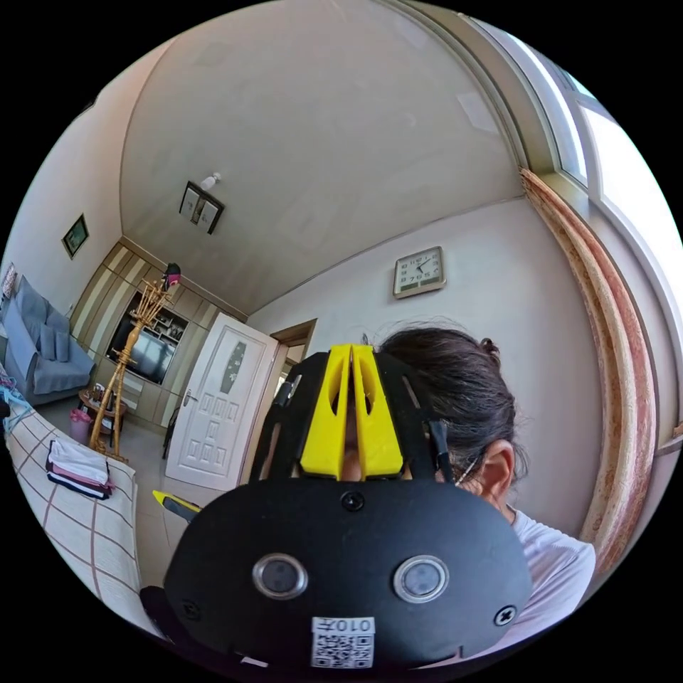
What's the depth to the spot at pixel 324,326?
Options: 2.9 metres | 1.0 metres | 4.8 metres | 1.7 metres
1.7 metres

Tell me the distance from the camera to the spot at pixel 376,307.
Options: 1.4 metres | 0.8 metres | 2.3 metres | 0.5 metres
1.4 metres

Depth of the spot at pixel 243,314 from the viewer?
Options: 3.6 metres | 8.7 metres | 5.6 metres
3.6 metres

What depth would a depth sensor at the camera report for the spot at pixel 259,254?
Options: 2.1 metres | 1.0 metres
2.1 metres

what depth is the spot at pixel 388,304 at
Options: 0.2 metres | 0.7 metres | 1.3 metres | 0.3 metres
1.3 metres

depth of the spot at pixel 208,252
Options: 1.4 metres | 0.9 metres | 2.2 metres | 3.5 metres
2.2 metres

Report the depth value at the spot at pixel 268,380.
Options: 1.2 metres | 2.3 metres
2.3 metres

